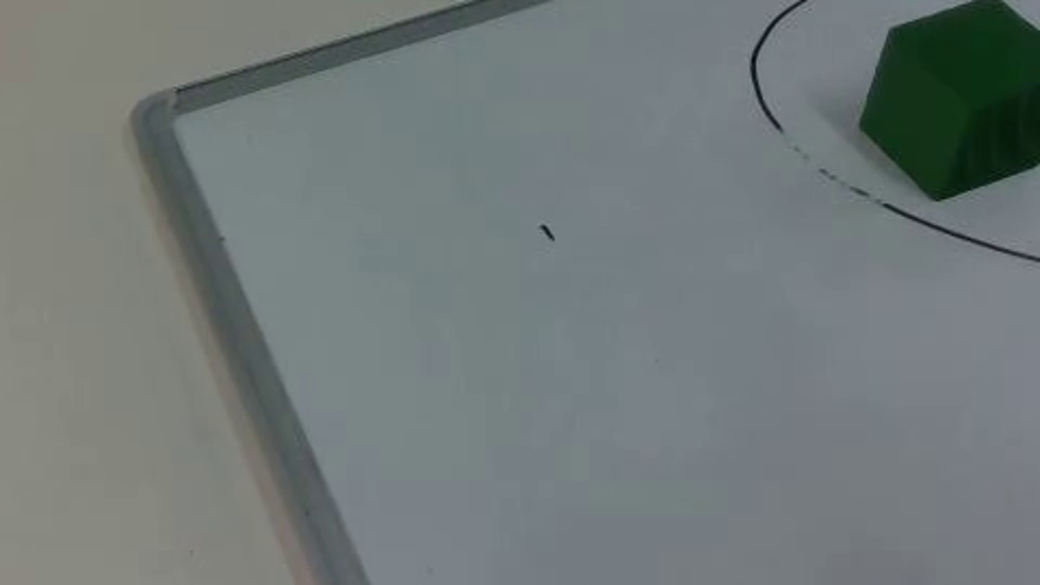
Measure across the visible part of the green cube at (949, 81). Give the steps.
Actual size ≈ 6.8 cm
Endpoints: (928, 16), (984, 184)
Apparent size = √((984 - 928)² + (184 - 16)²) = 177 px
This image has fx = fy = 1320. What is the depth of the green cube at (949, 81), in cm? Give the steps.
Distance from the camera = focal length · actual size / apparent size = 1320 · 6.8 / 177 = 50.7 cm
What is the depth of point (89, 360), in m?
0.50
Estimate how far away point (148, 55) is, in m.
0.62
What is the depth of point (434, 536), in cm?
43.9
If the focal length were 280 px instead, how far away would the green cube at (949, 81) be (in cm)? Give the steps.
Distance from the camera = focal length · actual size / apparent size = 280 · 6.8 / 177 = 10.8 cm
